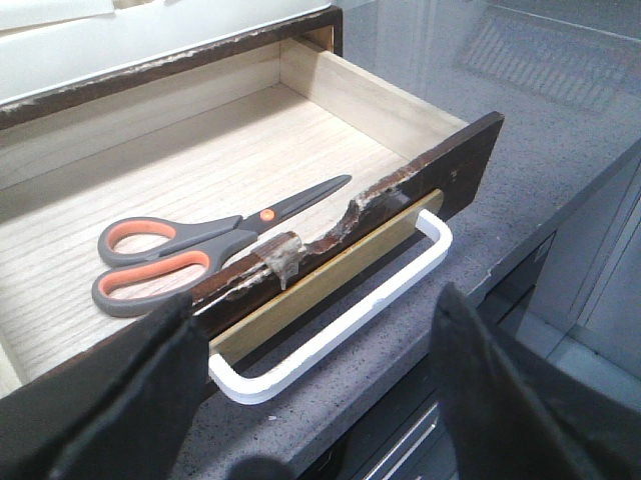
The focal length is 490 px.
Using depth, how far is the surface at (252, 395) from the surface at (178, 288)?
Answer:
Approximately 10.2 centimeters.
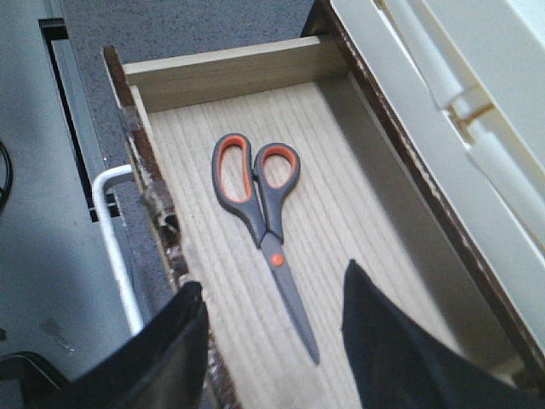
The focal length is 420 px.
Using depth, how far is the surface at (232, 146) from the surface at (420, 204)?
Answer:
Approximately 17.4 centimeters.
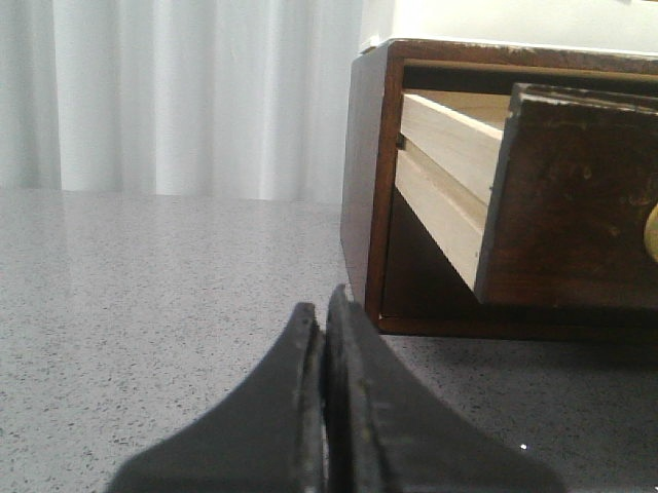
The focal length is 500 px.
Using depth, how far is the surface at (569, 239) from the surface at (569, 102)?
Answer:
Approximately 4.9 centimeters.
